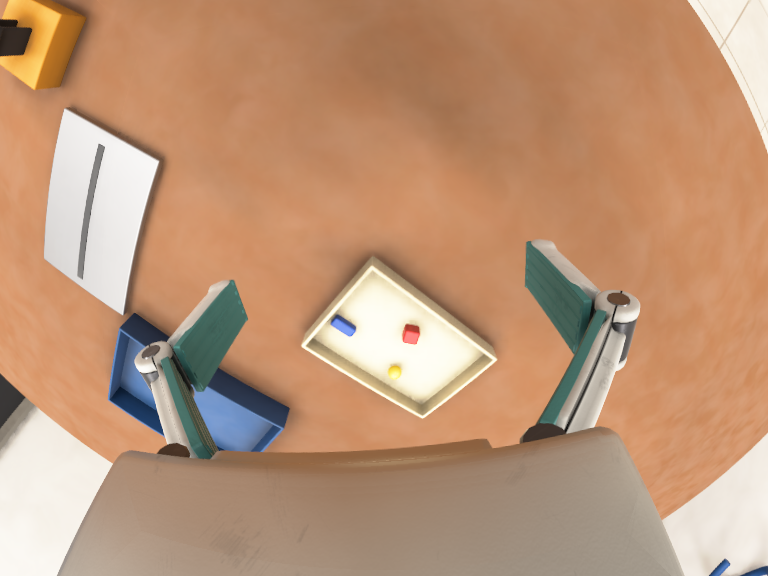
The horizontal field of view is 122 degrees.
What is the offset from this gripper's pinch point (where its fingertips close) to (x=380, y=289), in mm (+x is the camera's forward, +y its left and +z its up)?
(92, 0, -4)

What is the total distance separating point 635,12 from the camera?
15.9 cm

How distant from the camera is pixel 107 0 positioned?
153 mm

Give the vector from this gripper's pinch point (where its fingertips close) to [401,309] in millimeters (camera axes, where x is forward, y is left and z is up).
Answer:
(100, -16, -20)

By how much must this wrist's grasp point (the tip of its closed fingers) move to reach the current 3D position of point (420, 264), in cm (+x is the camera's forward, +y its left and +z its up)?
(8.6, -2.9, 1.4)

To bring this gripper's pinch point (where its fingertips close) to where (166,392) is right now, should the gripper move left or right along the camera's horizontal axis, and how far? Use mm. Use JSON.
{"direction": "left", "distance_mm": 67}

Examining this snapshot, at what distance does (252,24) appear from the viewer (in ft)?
0.585

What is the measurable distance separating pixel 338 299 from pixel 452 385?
127 mm

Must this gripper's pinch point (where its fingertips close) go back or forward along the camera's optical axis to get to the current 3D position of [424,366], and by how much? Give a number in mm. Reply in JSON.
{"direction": "forward", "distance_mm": 127}

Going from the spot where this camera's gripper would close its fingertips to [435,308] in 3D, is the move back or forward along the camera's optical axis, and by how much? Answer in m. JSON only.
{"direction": "forward", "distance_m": 0.090}

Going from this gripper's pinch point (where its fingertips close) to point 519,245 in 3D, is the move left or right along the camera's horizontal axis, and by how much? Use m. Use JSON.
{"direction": "right", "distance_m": 0.102}

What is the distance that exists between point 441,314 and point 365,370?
3.43 inches

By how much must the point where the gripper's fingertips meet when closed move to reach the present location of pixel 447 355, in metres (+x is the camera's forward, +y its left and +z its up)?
(0.121, -0.056, -0.060)

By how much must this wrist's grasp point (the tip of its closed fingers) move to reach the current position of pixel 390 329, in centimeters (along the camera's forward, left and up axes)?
(10.9, -0.8, -3.6)

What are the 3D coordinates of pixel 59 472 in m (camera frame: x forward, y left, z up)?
(1.347, 1.990, -1.132)

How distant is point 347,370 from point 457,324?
0.315 feet

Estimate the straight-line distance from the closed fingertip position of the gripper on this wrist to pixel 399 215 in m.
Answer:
0.084

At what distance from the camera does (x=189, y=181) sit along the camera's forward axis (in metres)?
0.229

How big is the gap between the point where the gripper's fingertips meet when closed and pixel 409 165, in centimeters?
9.5

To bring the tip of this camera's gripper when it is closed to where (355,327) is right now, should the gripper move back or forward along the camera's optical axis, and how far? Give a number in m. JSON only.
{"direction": "forward", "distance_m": 0.104}
